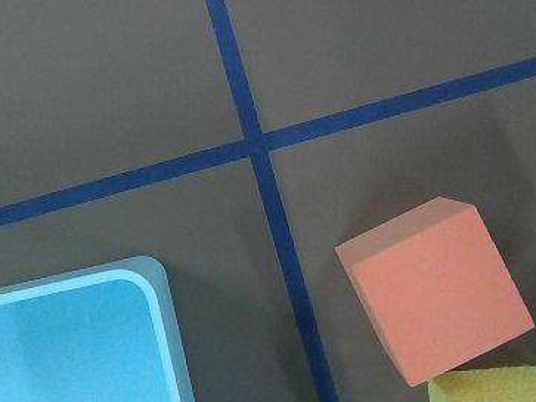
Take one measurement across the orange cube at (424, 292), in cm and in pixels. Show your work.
True size ≈ 6.6 cm
Opposite edges: (369, 320), (500, 255)
Size in the image = √((500 - 369)² + (320 - 255)²) = 146 px
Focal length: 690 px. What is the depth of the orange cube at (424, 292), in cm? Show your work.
Depth = focal length × true size / size in the image = 690 × 6.6 / 146 = 31.2 cm
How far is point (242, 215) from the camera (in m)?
0.37
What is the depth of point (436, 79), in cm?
37.1
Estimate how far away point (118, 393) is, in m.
0.37
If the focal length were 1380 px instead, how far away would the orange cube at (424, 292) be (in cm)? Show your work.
Depth = focal length × true size / size in the image = 1380 × 6.6 / 146 = 62.4 cm
